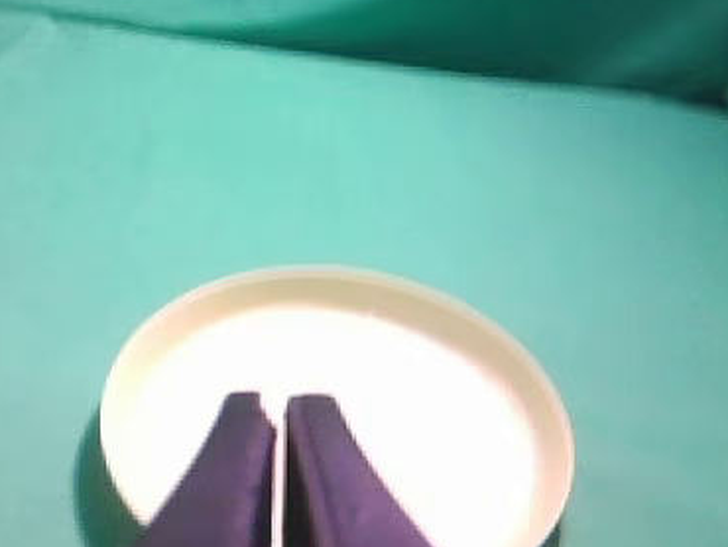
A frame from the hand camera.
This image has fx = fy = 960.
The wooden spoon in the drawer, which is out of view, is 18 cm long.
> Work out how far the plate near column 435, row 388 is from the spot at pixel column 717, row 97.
416 millimeters
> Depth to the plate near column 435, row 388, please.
437 millimeters
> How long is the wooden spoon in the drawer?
18 cm
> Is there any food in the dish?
No, it looks empty.
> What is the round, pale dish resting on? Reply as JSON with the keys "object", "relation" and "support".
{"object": "round pale dish", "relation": "on", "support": "green surface"}
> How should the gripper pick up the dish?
Grip it gently by the raised rim and keep it level while lifting.
